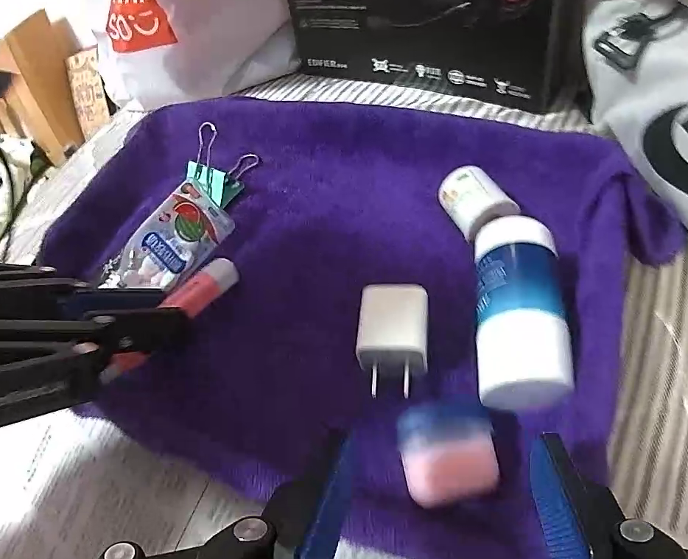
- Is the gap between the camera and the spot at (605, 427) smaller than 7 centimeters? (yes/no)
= No.
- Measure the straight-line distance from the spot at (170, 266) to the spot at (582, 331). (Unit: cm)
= 20
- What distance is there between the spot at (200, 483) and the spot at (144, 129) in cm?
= 27
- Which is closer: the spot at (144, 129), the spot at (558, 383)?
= spot at (558, 383)
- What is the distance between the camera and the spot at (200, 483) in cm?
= 18
